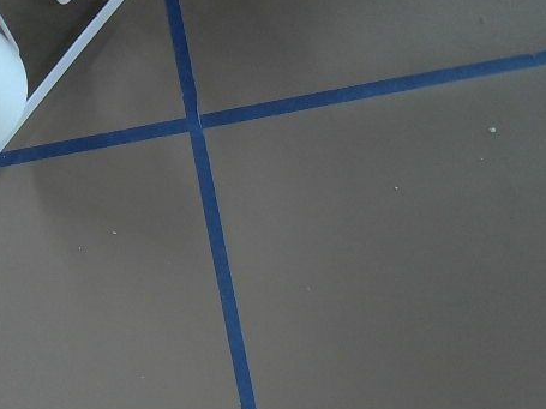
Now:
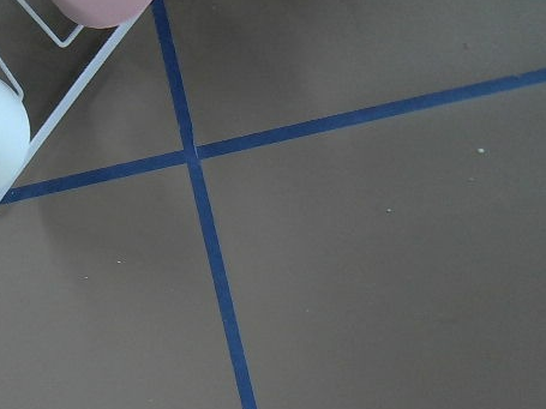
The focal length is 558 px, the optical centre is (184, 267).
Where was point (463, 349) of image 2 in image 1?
[466, 334]
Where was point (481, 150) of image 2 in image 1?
[493, 130]
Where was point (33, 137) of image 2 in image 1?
[29, 96]
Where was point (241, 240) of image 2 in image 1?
[243, 214]
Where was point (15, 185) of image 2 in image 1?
[7, 148]
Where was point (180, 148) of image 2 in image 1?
[183, 115]
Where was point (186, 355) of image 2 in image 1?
[182, 332]
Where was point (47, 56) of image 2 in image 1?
[47, 14]
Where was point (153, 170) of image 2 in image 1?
[153, 138]
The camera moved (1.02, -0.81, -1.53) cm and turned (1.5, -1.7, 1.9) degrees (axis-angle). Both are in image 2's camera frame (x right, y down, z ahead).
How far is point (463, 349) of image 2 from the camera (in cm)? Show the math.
In image 1: (466, 334)
Lens distortion: small
Corrected for the turn = (466, 334) rotated by (-1.5, 1.7, -1.9) degrees = (490, 340)
Parallax in x = 490 - 463 = 27 px
Pixels from centre = 490 - 184 = 306 px
Depth = (focal length * move right - pixels from centre * move ahead) / parallax = (558 * 1.02 - 306 * (-1.53)) / 27 = (569.16 - (-468.18)) / 27 = 1037.34 / 27 = 38.4 cm
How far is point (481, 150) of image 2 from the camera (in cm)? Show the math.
In image 1: (493, 130)
Lens distortion: small
Corrected for the turn = (493, 130) rotated by (-1.5, 1.7, -1.9) degrees = (508, 133)
Parallax in x = 508 - 481 = 27 px
Pixels from centre = 508 - 184 = 324 px
Depth = (focal length * move right - pixels from centre * move ahead) / parallax = (558 * 1.02 - 324 * (-1.53)) / 27 = (569.16 - (-495.72)) / 27 = 1064.88 / 27 = 39.4 cm
